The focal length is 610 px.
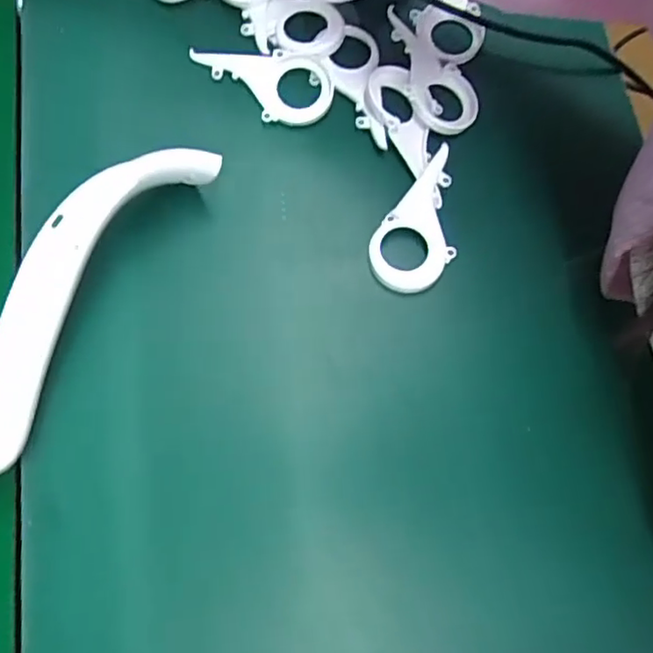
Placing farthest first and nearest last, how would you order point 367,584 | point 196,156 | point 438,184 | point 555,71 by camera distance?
point 367,584, point 555,71, point 438,184, point 196,156

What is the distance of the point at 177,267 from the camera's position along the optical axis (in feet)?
1.18

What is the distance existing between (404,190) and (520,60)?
132mm

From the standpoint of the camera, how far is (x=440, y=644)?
45.3 centimetres

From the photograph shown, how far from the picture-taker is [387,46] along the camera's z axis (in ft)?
1.28

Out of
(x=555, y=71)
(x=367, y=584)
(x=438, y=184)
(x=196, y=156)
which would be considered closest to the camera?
(x=196, y=156)

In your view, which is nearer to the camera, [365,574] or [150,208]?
[150,208]

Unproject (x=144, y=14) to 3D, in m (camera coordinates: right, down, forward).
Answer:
(-0.121, -0.207, 0.403)

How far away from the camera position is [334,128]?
0.38 metres

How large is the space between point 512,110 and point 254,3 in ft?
0.59

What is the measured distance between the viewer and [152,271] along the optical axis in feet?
1.16

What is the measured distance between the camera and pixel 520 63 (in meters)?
0.41

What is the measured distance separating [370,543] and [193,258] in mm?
255

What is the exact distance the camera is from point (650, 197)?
0.874ft

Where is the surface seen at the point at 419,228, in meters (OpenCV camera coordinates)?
(0.055, -0.058, 0.359)

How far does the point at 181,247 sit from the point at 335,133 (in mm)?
121

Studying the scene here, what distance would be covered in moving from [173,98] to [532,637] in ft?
1.51

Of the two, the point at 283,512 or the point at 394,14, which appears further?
the point at 283,512

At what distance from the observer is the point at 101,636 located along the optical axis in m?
0.39

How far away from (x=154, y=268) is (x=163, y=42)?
160mm

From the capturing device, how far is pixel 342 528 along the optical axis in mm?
458

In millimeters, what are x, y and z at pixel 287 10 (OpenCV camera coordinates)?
(-25, -206, 396)

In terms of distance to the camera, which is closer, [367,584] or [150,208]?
[150,208]
